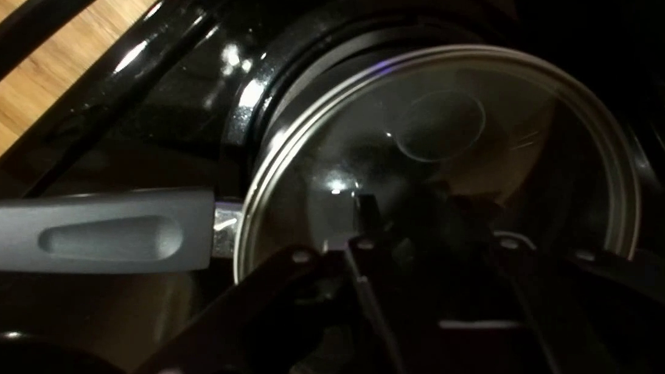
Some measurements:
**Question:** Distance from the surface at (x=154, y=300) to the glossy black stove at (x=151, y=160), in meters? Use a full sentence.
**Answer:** The actual distance between the glossy black stove at (x=151, y=160) and the surface at (x=154, y=300) is close to 0.099 meters.

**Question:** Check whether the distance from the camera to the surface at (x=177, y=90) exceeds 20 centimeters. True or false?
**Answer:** true

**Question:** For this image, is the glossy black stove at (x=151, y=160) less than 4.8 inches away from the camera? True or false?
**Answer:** false

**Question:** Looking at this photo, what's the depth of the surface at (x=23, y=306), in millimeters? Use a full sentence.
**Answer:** From the lens, the surface at (x=23, y=306) is about 283 millimeters away.

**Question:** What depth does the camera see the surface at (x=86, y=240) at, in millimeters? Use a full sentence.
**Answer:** The surface at (x=86, y=240) sits 172 millimeters from the camera.

